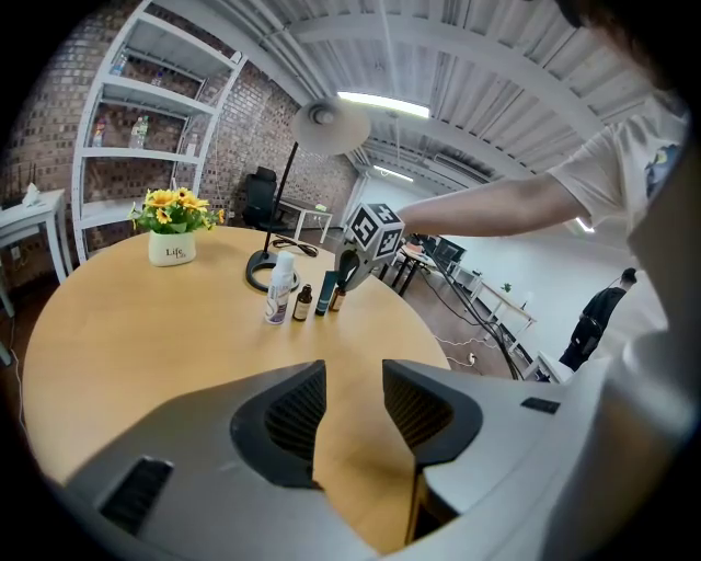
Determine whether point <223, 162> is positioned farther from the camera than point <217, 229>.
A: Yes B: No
A

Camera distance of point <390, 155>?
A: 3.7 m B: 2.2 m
A

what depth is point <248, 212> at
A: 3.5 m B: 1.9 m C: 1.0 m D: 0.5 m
B

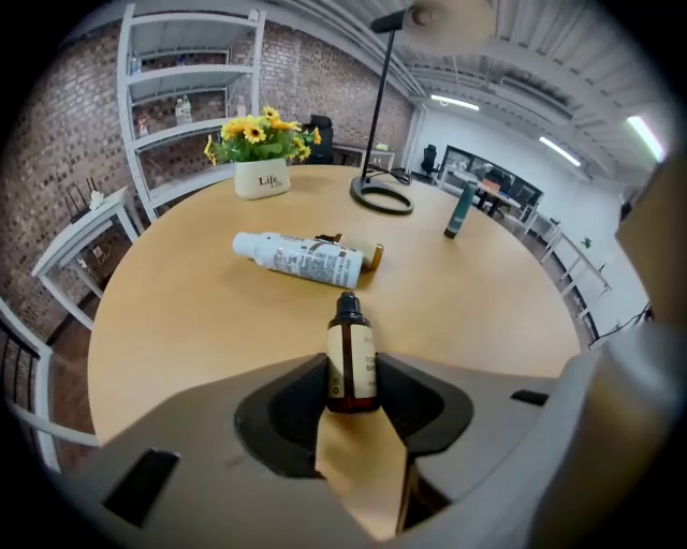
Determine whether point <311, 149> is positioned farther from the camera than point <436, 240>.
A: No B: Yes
B

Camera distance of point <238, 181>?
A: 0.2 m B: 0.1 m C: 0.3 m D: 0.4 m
C

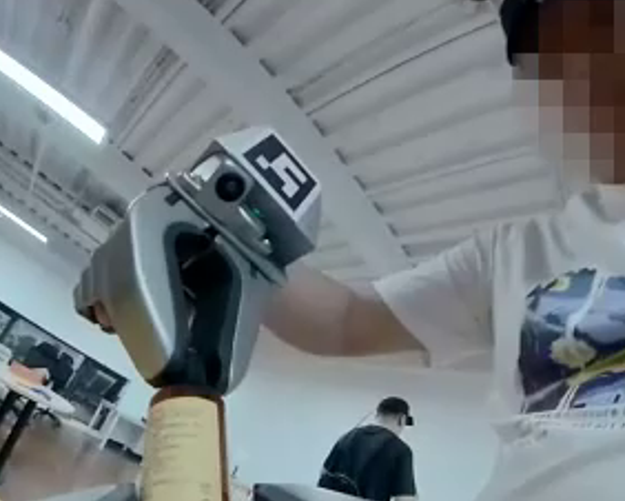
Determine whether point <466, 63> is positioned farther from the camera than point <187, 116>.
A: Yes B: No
B

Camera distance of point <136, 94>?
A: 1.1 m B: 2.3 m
B

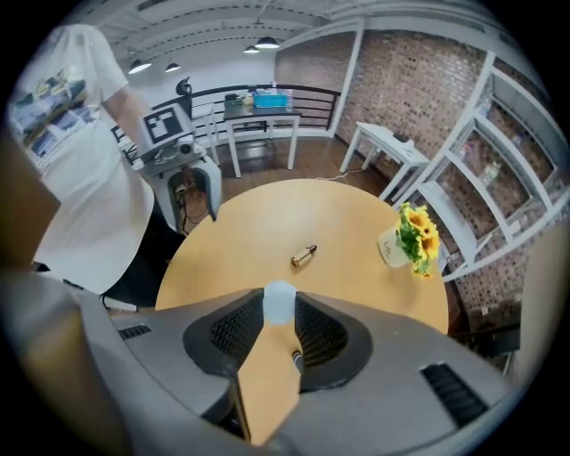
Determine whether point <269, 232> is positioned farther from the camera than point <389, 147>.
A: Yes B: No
B

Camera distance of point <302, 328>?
0.1 m

